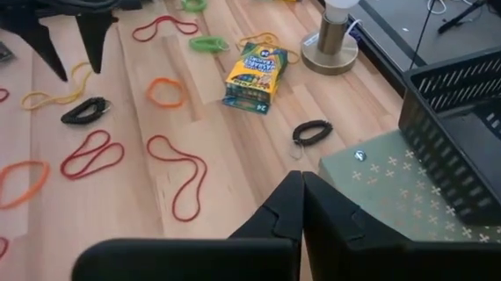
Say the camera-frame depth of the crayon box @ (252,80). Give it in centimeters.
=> I'd estimate 43.0 centimeters.
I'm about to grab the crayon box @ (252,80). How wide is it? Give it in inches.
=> Best guess: 2.9 inches.
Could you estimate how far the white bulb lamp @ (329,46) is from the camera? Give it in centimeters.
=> Approximately 46.3 centimeters.
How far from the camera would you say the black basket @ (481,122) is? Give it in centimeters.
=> Maybe 23.9 centimeters.
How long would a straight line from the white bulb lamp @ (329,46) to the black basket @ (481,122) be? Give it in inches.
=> Estimated: 10.8 inches.
